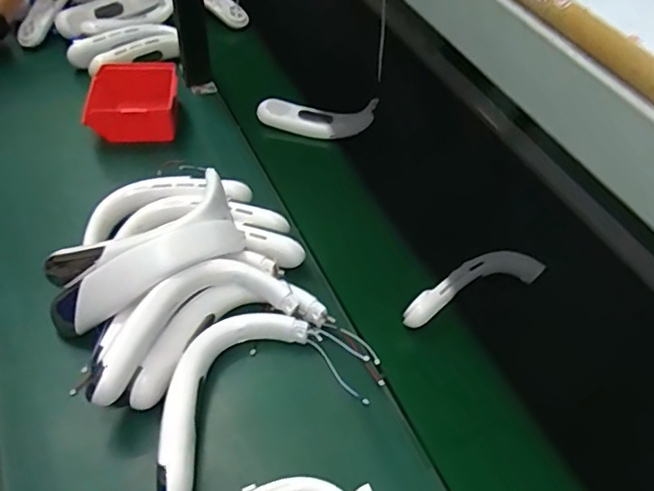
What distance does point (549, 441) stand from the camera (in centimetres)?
83.6

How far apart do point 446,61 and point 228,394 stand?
2.660 ft

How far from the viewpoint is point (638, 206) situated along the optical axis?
88.4cm

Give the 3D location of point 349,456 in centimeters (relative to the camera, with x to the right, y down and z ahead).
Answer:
(2.4, 22.5, 56.8)

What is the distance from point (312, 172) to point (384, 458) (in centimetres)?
49.6

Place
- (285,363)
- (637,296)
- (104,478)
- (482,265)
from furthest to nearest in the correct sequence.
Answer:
(637,296)
(482,265)
(285,363)
(104,478)

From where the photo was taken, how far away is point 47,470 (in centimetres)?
52.9

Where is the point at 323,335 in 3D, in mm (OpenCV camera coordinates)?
(-4, 103, 608)

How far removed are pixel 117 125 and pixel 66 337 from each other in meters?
0.325

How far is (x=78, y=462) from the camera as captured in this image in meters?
0.530

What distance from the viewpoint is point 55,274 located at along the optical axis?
1.990 feet

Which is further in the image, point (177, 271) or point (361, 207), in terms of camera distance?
point (361, 207)

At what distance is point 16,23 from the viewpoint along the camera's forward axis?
0.963 metres

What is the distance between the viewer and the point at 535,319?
86.4 cm

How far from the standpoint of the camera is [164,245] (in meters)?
0.555

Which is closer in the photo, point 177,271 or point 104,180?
point 177,271

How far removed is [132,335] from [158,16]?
742mm

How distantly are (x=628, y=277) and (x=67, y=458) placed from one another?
802 millimetres

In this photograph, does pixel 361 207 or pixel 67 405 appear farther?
pixel 361 207

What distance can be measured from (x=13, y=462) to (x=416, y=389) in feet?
1.858

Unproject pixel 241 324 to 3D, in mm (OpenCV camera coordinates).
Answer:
(-95, 88, 588)

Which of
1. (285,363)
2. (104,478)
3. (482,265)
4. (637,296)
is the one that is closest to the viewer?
(104,478)

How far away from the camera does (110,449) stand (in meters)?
0.537
